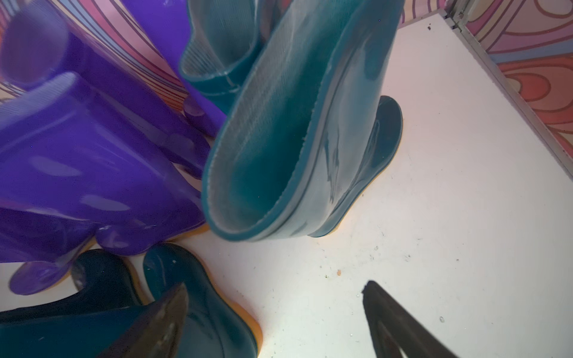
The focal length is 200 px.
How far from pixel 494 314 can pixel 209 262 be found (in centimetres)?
40.1

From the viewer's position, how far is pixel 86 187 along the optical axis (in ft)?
0.682

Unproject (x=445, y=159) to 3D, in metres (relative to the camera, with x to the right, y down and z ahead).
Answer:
(0.260, -0.028, 0.308)

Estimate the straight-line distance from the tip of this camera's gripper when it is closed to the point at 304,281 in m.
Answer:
0.237

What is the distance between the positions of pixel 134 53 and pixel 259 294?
0.481 metres

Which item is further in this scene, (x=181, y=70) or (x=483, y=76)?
(x=483, y=76)

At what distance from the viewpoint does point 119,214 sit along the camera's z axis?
265 millimetres

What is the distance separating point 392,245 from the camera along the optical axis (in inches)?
11.46

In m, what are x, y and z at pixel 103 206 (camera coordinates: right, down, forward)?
(-0.207, 0.031, 0.240)

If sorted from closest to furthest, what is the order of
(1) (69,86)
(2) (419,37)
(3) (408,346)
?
(3) (408,346), (1) (69,86), (2) (419,37)

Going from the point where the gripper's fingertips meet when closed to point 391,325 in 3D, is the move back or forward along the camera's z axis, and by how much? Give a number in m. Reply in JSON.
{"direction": "back", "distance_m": 0.022}

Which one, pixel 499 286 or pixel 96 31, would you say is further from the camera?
pixel 96 31

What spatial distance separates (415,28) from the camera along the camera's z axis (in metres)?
0.395

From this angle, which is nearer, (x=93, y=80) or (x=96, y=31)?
(x=93, y=80)

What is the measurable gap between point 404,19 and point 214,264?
59.5cm

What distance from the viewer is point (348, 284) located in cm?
29.1

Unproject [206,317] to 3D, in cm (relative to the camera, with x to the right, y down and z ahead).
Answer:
(-9.1, 16.9, 26.2)

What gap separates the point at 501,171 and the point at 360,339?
29.6cm

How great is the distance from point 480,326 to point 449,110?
0.287 metres

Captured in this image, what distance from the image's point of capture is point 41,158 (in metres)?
0.166

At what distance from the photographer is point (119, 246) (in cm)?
36.6

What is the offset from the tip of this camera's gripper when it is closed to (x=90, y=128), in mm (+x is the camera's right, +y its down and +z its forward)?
(-154, -89, 71)

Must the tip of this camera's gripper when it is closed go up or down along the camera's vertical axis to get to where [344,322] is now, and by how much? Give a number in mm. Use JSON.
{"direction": "down", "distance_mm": 135}

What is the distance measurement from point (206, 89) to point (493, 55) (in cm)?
54.8

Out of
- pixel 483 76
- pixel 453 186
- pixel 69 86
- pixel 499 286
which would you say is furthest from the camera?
pixel 483 76

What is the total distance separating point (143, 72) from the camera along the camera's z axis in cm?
42.9

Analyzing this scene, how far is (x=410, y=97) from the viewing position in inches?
13.97
